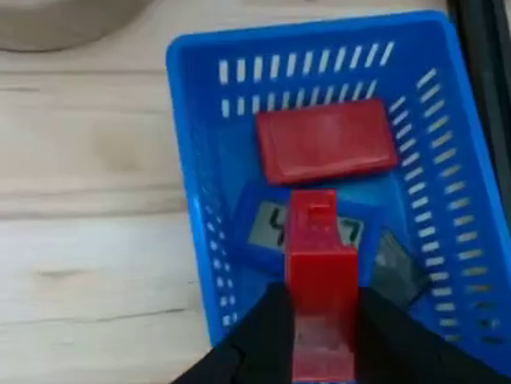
<question>From end to end, how long is the small red plastic block? (in inches) A rough figure will do. Say it as you would aloud.</question>
<answer>two inches</answer>
<question>For this image, determine the depth of the blue slotted basket. (in inches) A rough figure will do. Say it as you would aloud.</question>
<answer>seven inches</answer>
